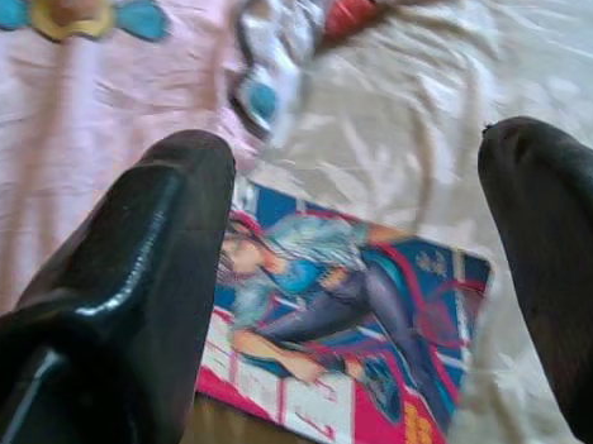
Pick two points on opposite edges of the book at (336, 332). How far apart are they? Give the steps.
Physical size ≈ 14.9 cm
Opposite edges: (303, 435), (371, 224)
Apparent size = √((371 - 303)² + (435 - 224)²) = 222 px
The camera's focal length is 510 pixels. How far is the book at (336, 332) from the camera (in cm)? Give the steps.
Distance = focal length · physical size / apparent size = 510 · 14.9 / 222 = 34.2 cm
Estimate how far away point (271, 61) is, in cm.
41.8
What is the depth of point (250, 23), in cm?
41.1
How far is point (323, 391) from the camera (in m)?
0.316
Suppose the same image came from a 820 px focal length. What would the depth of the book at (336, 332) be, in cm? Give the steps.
Distance = focal length · physical size / apparent size = 820 · 14.9 / 222 = 55.0 cm
